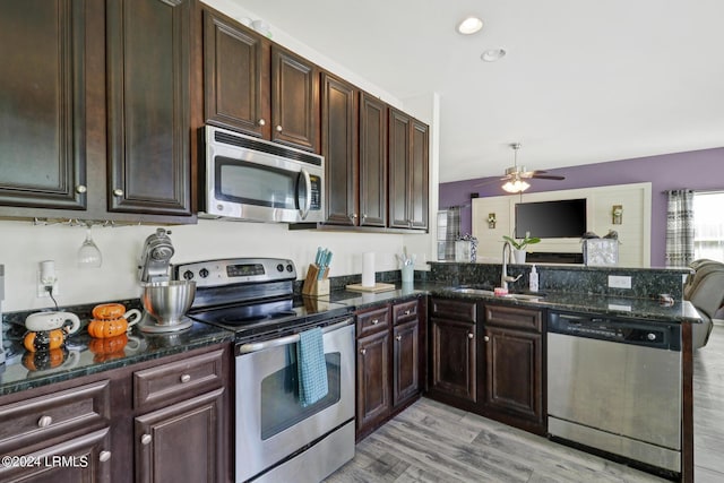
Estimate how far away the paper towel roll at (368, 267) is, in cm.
278.9
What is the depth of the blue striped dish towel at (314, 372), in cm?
169.5
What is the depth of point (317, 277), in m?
2.482
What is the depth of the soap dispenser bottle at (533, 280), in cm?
272.7
